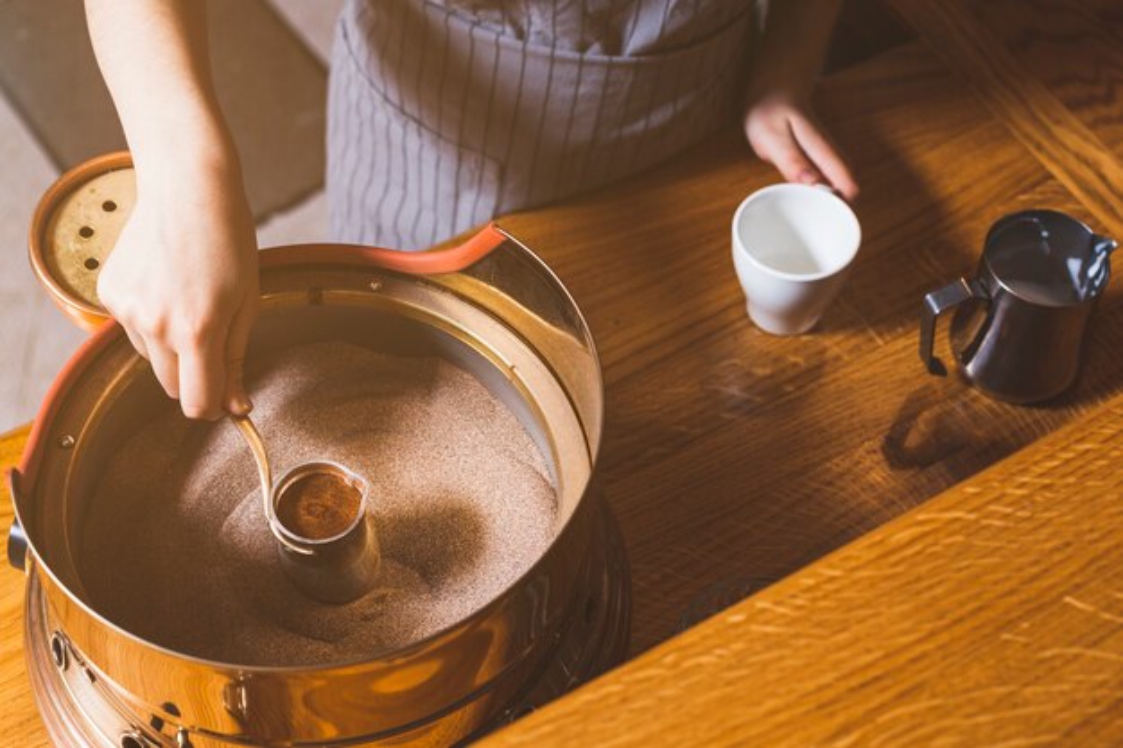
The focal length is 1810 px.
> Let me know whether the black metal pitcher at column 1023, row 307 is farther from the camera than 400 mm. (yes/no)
Yes
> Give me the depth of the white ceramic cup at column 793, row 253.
I'd say 1093 mm.
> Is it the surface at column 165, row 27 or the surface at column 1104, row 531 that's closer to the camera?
The surface at column 1104, row 531.
